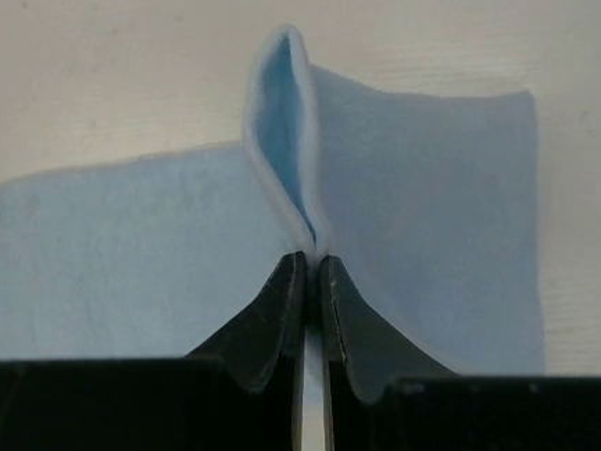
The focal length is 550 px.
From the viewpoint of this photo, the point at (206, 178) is 35.1 centimetres away.
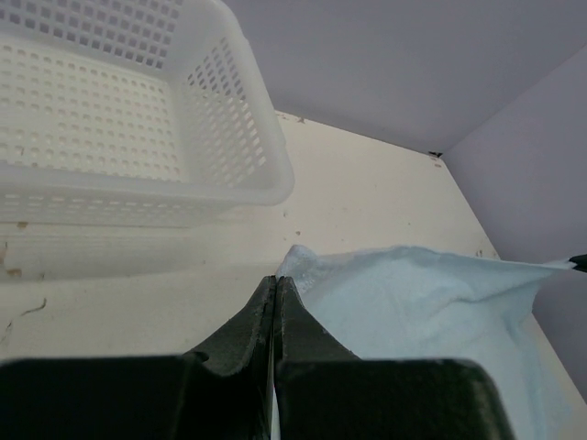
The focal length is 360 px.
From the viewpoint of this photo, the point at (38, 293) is 23.4 centimetres away.
